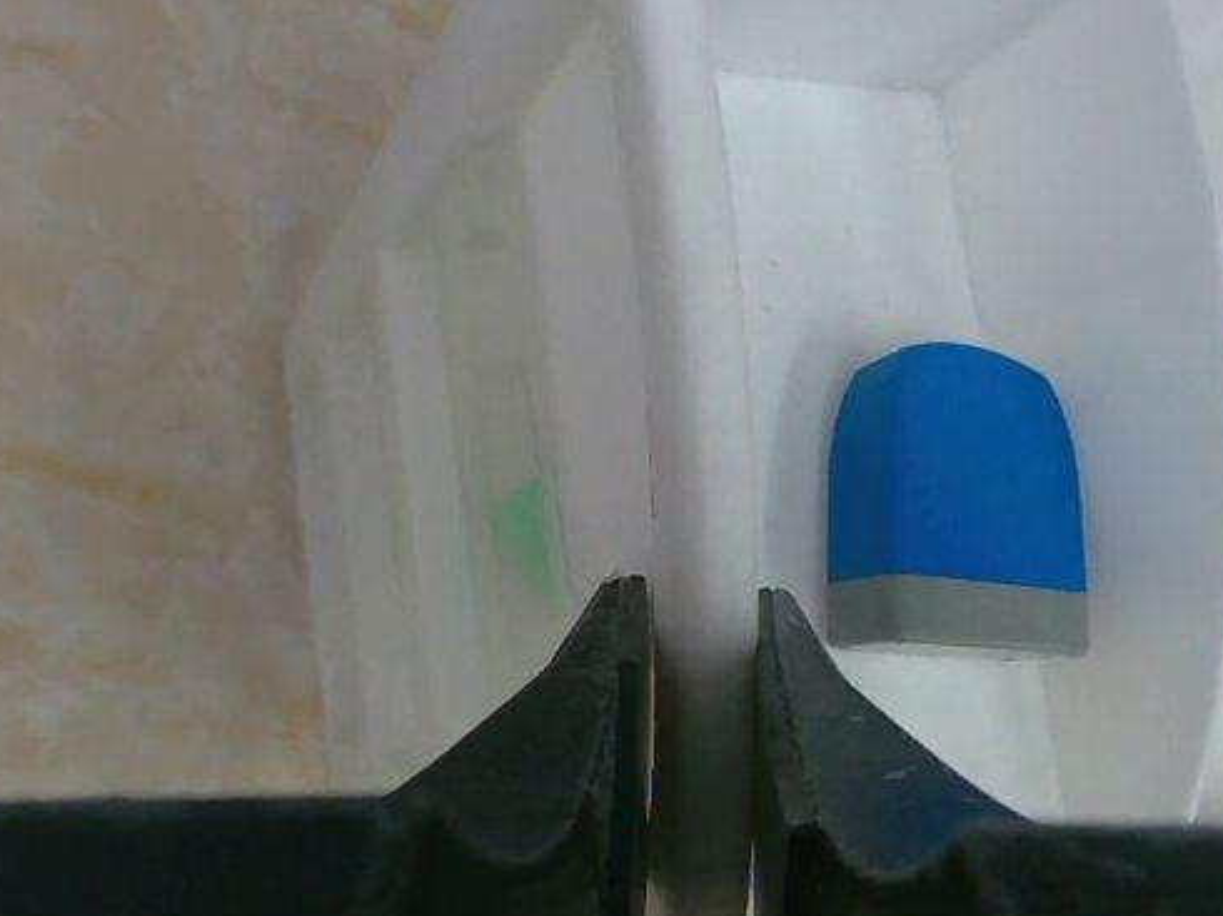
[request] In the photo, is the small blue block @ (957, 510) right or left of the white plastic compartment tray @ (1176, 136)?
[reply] Left
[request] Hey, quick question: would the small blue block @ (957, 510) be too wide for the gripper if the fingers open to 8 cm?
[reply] Nope
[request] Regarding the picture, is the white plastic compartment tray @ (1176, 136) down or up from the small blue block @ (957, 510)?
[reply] Up
